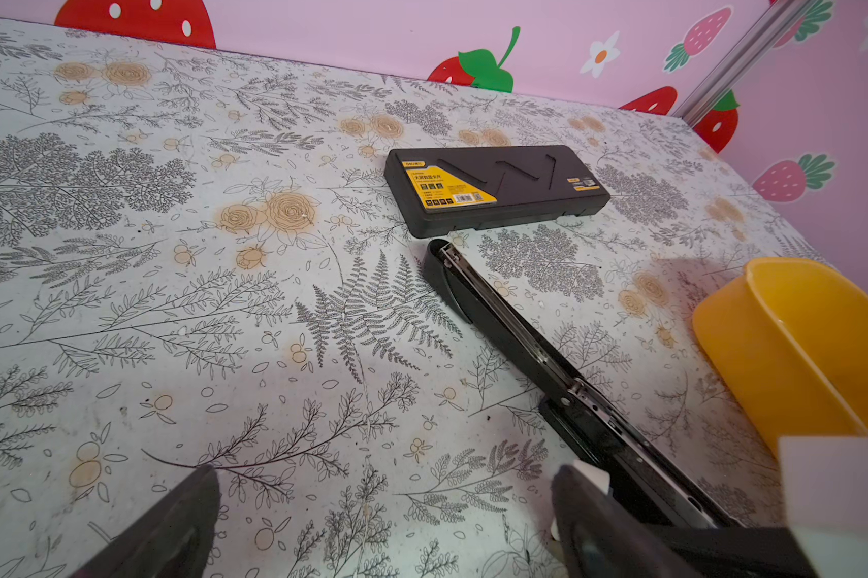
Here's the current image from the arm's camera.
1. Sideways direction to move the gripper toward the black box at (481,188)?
right
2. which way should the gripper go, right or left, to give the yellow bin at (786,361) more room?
left
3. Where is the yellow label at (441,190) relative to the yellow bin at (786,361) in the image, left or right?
left
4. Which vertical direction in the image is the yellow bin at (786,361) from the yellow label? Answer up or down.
down
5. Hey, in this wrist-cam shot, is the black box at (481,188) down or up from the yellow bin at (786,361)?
up
